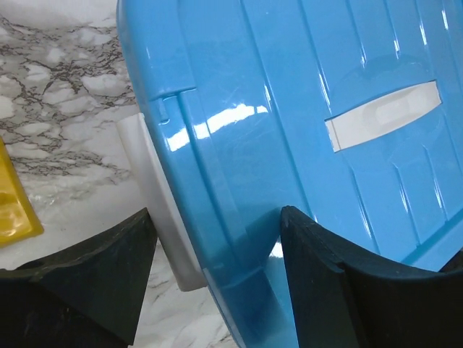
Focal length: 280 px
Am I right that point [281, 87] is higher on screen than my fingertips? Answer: yes
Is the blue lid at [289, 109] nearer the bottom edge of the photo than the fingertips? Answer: no
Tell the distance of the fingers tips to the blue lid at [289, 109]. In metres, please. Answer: 0.068 m
